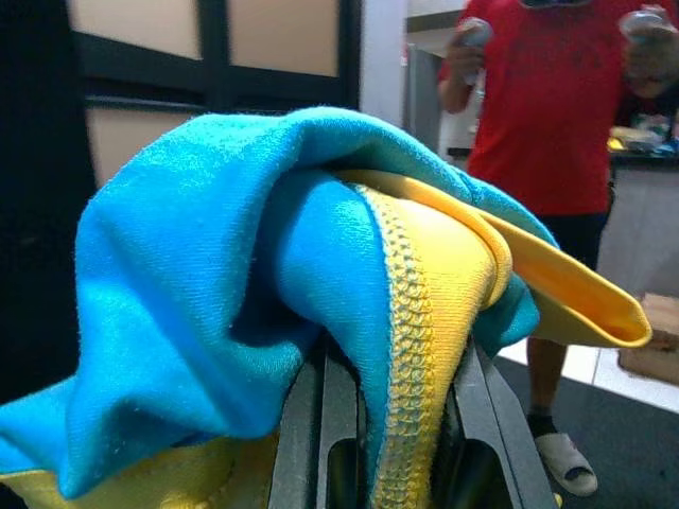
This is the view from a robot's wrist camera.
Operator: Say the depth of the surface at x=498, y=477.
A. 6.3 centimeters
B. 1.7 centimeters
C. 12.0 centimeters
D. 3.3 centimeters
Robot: A.
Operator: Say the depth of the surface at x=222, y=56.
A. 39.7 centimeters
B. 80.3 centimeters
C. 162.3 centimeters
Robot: B.
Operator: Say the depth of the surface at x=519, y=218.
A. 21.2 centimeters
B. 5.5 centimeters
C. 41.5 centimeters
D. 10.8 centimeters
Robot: D.
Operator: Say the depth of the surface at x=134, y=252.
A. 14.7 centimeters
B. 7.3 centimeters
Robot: B.
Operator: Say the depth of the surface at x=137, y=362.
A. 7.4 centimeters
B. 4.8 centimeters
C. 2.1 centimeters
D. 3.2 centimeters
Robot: A.
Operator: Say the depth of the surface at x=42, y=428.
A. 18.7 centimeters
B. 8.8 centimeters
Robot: B.
